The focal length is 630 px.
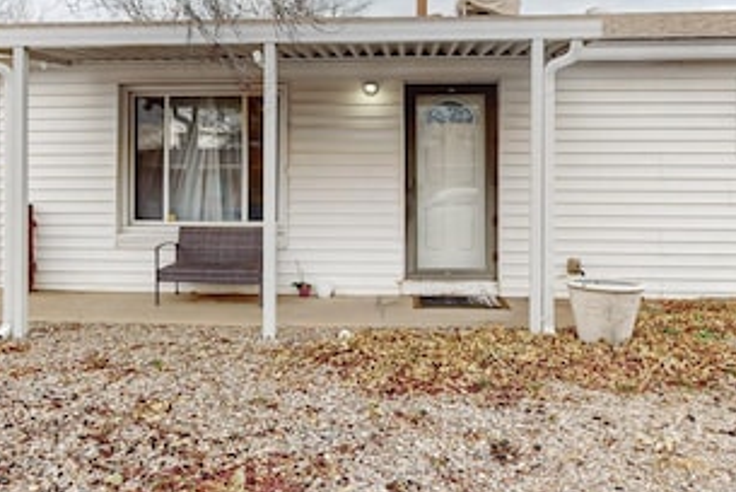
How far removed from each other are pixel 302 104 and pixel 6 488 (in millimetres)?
4794

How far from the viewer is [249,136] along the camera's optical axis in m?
7.04

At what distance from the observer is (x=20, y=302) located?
542 centimetres

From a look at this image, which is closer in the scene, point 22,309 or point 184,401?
point 184,401

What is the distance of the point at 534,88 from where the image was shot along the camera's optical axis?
207 inches

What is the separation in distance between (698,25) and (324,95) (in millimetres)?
4335

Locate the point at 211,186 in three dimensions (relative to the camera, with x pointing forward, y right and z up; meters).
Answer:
(7.15, -1.80, 0.71)

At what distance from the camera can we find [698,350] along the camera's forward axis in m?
5.07

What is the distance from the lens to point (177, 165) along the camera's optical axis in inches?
281

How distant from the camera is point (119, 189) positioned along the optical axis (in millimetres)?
7074

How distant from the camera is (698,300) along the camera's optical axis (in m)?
6.87

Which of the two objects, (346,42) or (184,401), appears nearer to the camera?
(184,401)

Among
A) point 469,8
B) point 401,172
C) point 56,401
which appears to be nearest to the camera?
point 56,401

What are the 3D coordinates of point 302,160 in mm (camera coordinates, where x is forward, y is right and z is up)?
(6943, -733, 985)

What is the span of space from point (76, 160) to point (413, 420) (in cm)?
526

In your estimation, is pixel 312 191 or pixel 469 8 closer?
pixel 469 8

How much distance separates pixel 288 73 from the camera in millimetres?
6670

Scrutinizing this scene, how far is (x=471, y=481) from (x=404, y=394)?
3.74 feet

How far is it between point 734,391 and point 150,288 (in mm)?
5696

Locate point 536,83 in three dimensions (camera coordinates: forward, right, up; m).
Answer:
(5.21, 1.40, 1.39)

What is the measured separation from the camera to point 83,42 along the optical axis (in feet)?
16.8

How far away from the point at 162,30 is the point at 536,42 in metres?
3.04

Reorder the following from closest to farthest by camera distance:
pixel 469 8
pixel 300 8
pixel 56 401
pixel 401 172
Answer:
pixel 56 401 → pixel 300 8 → pixel 469 8 → pixel 401 172
